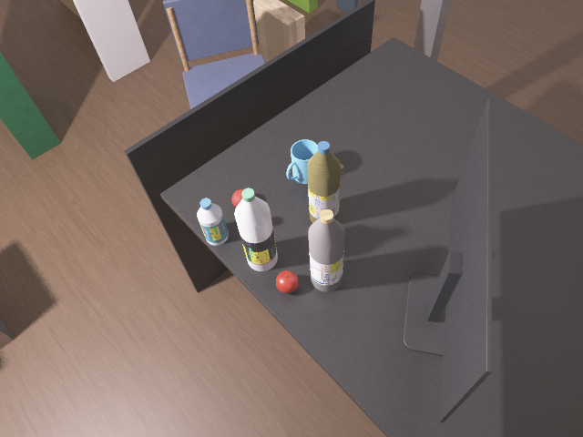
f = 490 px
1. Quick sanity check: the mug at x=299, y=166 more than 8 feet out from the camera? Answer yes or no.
No.
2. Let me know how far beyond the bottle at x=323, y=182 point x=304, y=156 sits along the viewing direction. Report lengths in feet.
Point x=304, y=156 is farther by 0.9 feet.
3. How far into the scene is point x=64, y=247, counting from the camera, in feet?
Close to 8.4 feet.
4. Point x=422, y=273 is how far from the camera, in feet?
4.4 feet or so.
